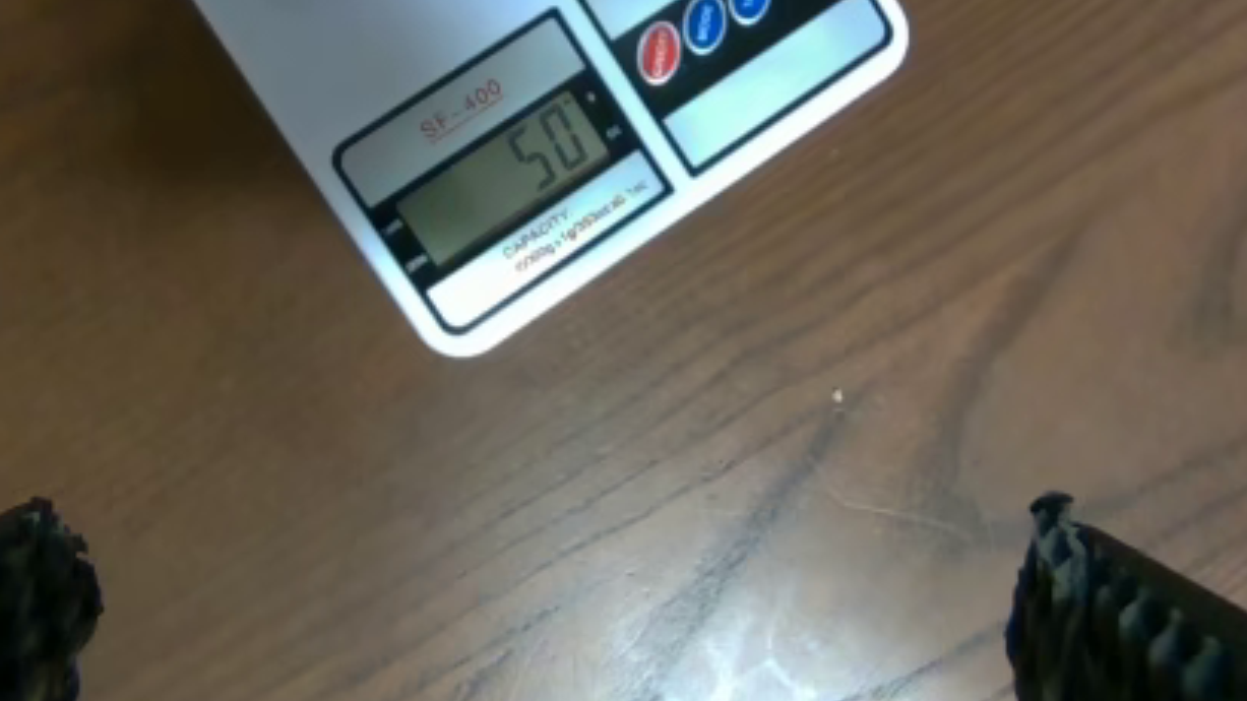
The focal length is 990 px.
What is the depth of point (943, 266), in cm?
27.2
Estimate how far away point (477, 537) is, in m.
0.256
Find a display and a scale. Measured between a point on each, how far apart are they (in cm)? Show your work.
Display: pixel (541, 153), depth ≈ 24.8 cm
Scale: pixel (547, 4), depth ≈ 24.8 cm
Gap in the image plane ≈ 3.7 cm
Depth gap = 24.8 - 24.8 = 0.0 cm
Straight-line distance = √(gap in the image plane² + depth gap²) = √(3.7² + 0.0²) = 3.7 cm
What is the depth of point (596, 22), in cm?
25.0
